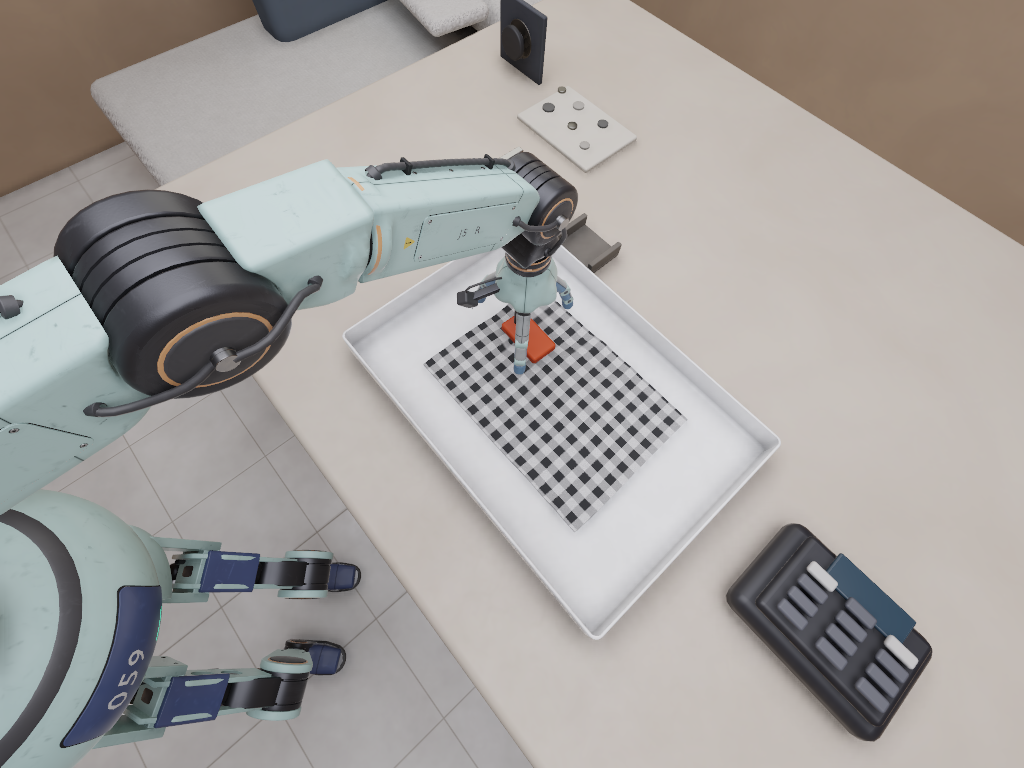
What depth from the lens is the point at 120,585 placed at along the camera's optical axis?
1.666ft

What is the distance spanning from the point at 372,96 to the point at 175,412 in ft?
3.775

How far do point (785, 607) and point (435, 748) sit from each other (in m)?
1.004

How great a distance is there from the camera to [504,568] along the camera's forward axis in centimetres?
65.5

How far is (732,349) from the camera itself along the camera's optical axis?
2.653 ft

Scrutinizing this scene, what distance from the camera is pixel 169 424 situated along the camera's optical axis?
1471 mm

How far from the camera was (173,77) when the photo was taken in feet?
5.148

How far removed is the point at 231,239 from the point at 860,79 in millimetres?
2320

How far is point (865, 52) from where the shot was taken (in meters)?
1.677

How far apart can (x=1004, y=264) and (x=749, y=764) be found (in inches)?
40.18

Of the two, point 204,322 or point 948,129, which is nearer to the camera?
point 204,322

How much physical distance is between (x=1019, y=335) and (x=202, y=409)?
79.85 inches

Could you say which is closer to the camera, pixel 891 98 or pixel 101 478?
pixel 101 478

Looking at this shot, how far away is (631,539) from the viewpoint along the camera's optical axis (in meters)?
0.672

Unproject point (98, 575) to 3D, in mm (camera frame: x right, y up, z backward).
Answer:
(-441, -204, -495)

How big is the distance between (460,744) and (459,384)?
983 millimetres

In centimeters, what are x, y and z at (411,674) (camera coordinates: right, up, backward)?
(-26.3, -76.0, -121.4)

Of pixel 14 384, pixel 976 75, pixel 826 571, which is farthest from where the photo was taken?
pixel 976 75

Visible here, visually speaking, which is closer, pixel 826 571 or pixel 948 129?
pixel 826 571

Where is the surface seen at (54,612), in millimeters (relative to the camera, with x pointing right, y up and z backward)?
(-449, -224, -455)

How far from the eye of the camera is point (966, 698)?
60.6 cm

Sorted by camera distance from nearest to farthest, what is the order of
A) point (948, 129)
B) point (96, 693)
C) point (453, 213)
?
point (453, 213), point (96, 693), point (948, 129)

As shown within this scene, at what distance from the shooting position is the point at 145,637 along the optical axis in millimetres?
521
